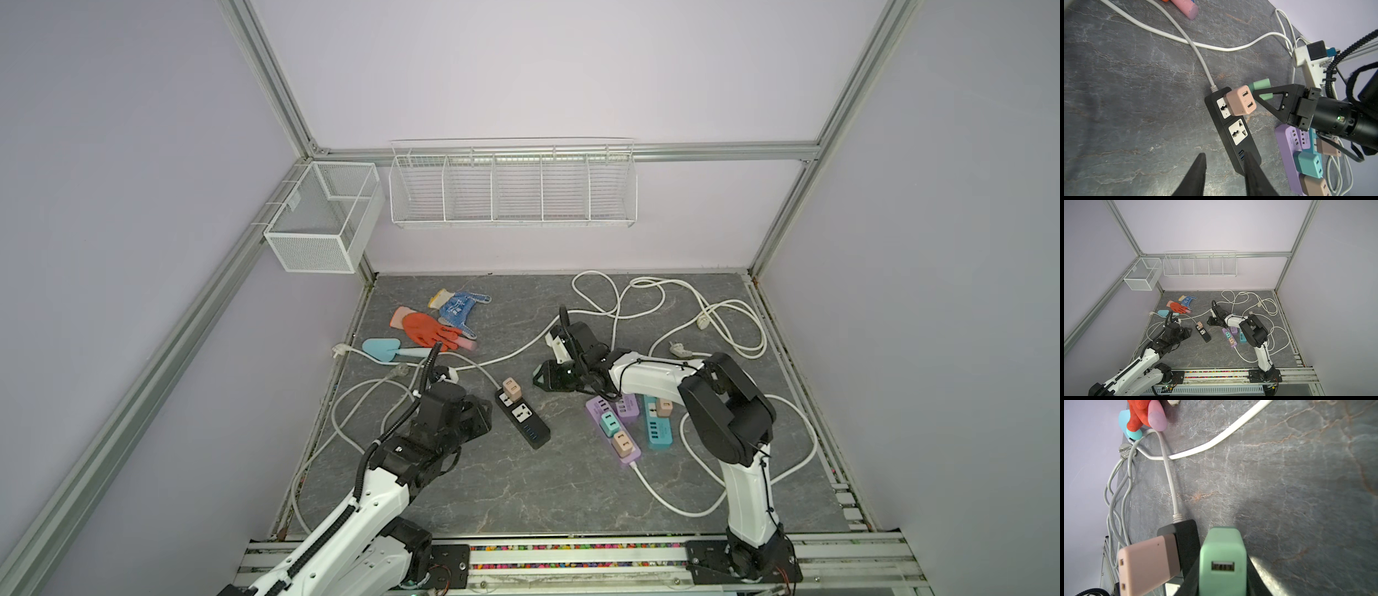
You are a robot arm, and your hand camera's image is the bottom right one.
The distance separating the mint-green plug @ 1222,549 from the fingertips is 41 mm.
